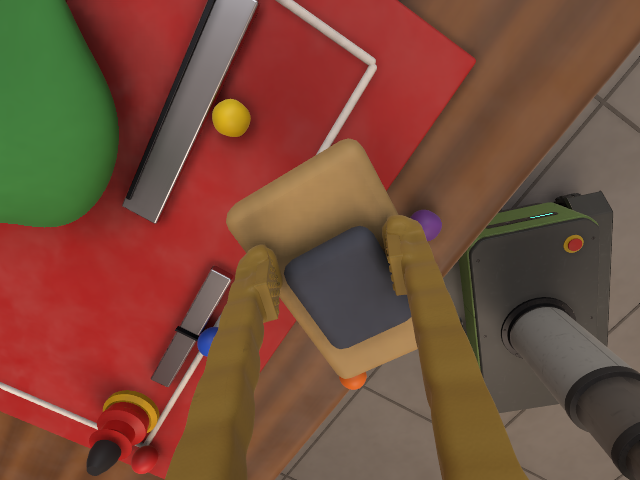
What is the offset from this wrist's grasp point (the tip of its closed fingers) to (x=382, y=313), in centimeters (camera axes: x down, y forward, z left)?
(3.0, 0.0, -2.6)

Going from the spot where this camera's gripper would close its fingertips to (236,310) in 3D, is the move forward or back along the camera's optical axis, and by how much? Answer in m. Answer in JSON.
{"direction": "back", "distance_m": 0.049}

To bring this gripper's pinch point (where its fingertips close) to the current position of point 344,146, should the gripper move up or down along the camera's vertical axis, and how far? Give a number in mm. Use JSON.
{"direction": "up", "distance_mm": 51}

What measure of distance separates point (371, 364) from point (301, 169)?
124 mm

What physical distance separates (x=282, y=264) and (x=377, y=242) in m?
0.051

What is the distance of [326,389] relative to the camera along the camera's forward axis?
351mm

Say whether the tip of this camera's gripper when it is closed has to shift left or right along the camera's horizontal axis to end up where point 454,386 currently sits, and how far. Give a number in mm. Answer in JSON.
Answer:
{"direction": "right", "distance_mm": 23}

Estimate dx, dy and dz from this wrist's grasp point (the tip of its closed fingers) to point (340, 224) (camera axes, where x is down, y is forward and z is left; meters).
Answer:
(-0.015, -0.002, -0.005)

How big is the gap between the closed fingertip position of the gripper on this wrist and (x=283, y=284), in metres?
0.032

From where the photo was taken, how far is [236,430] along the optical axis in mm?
80

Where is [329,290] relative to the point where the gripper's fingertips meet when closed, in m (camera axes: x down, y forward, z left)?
(0.017, -0.005, 0.001)

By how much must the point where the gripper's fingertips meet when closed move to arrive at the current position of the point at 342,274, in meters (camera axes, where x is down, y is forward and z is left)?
(0.009, -0.009, -0.005)

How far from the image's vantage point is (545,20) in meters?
0.235

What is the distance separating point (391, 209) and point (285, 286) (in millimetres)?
69

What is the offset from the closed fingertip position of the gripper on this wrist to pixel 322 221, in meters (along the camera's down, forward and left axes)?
(-0.017, -0.002, 0.004)

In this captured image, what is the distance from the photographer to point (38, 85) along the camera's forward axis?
7.62 inches

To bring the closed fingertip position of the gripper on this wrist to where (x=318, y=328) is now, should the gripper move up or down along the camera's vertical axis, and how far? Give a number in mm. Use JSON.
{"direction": "down", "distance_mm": 43}

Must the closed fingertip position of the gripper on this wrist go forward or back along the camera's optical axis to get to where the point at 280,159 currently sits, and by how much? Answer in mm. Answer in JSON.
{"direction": "forward", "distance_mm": 92}

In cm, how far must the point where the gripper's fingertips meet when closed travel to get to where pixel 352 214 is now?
2.3

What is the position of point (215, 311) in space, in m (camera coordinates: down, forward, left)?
(0.066, 0.315, 0.096)
